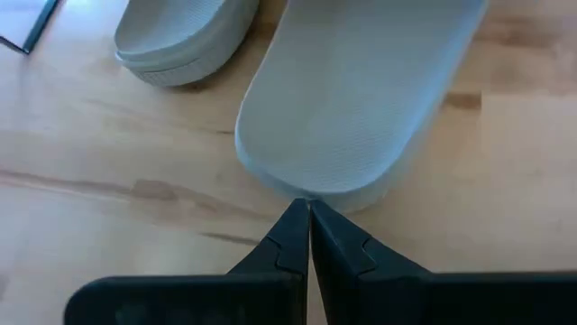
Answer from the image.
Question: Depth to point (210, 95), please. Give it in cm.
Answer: I'd say 17.9 centimeters.

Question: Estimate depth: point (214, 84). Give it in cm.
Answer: About 18.1 centimeters from the camera.

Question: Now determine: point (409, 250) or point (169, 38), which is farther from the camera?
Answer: Point (169, 38), by depth.

